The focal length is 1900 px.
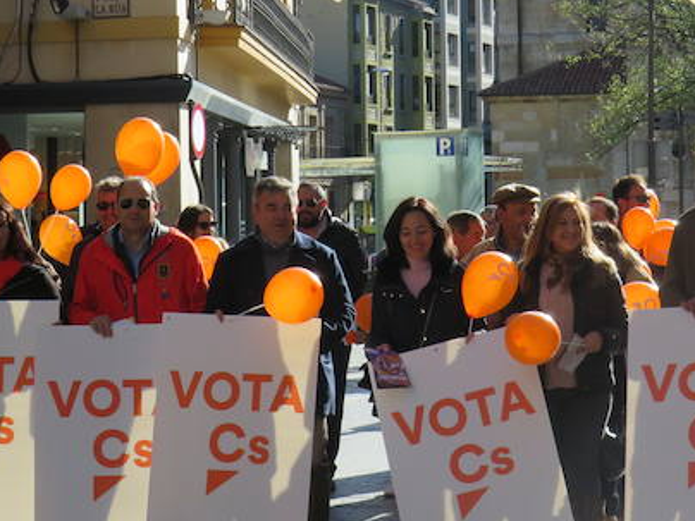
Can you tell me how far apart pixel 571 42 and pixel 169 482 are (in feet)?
224

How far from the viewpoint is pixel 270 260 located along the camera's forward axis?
28.9ft

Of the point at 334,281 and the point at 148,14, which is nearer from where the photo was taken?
the point at 334,281

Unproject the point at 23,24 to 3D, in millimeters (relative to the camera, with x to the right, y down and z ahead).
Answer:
(-3829, -2782, 22370)

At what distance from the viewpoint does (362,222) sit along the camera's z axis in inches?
2398

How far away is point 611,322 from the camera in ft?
28.2

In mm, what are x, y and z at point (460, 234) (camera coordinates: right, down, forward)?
(725, -166, 12216)

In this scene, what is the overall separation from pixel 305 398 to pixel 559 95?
64.1 metres

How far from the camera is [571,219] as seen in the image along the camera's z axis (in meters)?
8.60

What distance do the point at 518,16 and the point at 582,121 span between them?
8922 millimetres

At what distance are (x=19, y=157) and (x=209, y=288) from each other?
7.04 feet

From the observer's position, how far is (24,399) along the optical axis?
8673 millimetres

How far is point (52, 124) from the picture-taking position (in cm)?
2358

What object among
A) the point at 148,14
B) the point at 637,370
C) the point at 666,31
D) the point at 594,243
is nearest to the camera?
the point at 637,370

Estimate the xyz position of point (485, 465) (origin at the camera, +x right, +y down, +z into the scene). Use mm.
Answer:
(592, 873, 8154)

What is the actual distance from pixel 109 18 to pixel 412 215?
13646 millimetres

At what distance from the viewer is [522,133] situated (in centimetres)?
7263

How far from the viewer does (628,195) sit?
1294 centimetres

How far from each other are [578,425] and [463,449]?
29.6 inches

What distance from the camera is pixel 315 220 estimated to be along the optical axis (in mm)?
12366

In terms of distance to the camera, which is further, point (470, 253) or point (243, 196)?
point (243, 196)

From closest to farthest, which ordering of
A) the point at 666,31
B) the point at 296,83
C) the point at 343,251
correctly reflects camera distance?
the point at 343,251 → the point at 296,83 → the point at 666,31

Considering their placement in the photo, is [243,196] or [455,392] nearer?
[455,392]
